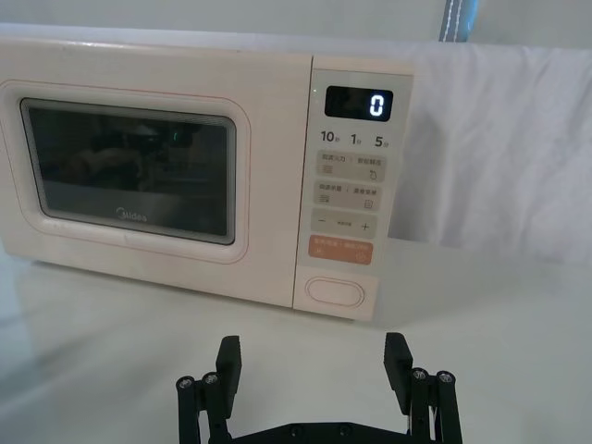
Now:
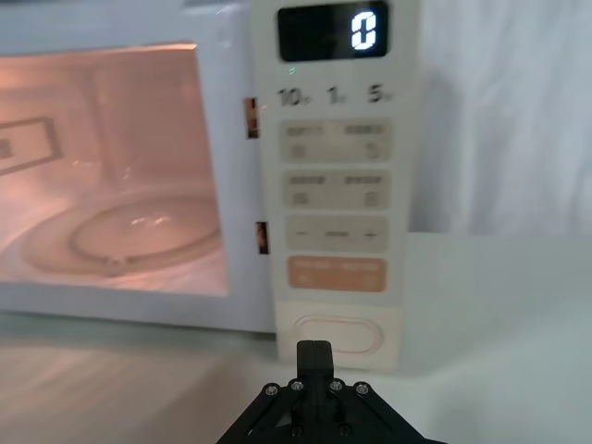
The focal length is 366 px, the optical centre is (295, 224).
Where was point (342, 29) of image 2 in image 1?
[364, 102]
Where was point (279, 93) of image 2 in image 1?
[322, 133]
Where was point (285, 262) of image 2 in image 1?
[308, 238]
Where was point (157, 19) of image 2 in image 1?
[254, 80]
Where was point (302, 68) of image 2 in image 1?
[337, 121]
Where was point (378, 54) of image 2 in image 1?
[384, 119]
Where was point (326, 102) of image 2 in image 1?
[349, 142]
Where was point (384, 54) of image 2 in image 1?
[387, 120]
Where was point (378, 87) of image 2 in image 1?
[381, 138]
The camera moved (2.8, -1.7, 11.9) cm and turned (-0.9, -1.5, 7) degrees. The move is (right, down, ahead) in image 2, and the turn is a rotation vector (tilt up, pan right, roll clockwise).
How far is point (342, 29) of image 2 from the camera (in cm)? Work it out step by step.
Match in image 1: (364, 102)
Lens distortion: small
With the camera's turn undone = (364, 102) rotated by (0.9, 1.5, -7) degrees = (358, 87)
Shift in y = 87 - 29 = 58 px
Pixels from centre = 87 - 224 = -137 px
Depth = (focal length * move down - pixels from centre * move ahead) / shift = (366 * (-1.7) - (-137) * 11.9) / 58 = (-622.2 - (-1630.3)) / 58 = 1008.1 / 58 = 17.4 cm
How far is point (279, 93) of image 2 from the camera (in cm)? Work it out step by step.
Match in image 1: (322, 133)
Lens distortion: small
With the camera's turn undone = (322, 133) rotated by (0.9, 1.5, -7) degrees = (320, 123)
Shift in x = 320 - 279 = 41 px
Pixels from centre = 320 - 295 = 25 px
Depth = (focal length * move right - pixels from centre * move ahead) / shift = (366 * 2.8 - 25 * 11.9) / 41 = (1024.8 - 297.5) / 41 = 727.3 / 41 = 17.7 cm
